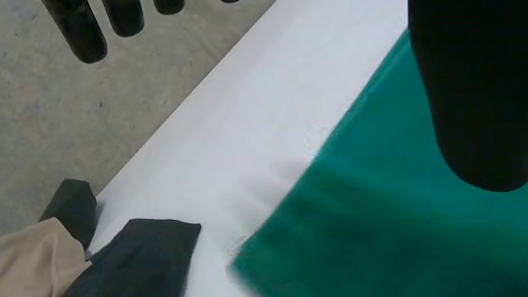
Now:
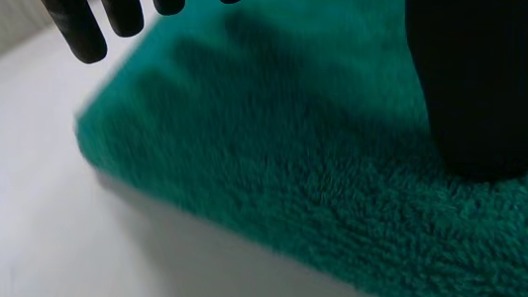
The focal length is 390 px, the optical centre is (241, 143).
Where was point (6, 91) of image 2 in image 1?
[226, 110]
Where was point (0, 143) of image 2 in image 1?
[258, 143]
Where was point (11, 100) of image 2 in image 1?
[239, 114]
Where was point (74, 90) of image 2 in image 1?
[303, 88]
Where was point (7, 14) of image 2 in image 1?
[192, 53]
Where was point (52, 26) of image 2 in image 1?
[227, 53]
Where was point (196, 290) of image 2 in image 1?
out of view
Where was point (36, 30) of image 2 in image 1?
[214, 61]
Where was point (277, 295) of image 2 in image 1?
out of view
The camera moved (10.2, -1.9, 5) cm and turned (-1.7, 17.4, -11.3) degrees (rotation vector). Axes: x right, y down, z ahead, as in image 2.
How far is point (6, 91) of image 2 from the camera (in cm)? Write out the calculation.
Match in image 1: (226, 110)
Lens distortion: small
Corrected for the turn = (226, 110) rotated by (1.7, -17.4, 11.3) degrees = (111, 81)
Disparity in x = 111 - 6 = 105 px
Pixels from centre = 111 - 241 = -130 px
Depth = (focal length * move right - pixels from centre * move ahead) / disparity = (390 * 10.2 - (-130) * 5) / 105 = (3978 - (-650)) / 105 = 4628 / 105 = 44.1 cm
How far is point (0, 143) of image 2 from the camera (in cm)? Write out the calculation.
Match in image 1: (258, 143)
Lens distortion: small
Corrected for the turn = (258, 143) rotated by (1.7, -17.4, 11.3) degrees = (139, 123)
Disparity in x = 139 - 0 = 139 px
Pixels from centre = 139 - 241 = -102 px
Depth = (focal length * move right - pixels from centre * move ahead) / disparity = (390 * 10.2 - (-102) * 5) / 139 = (3978 - (-510)) / 139 = 4488 / 139 = 32.3 cm
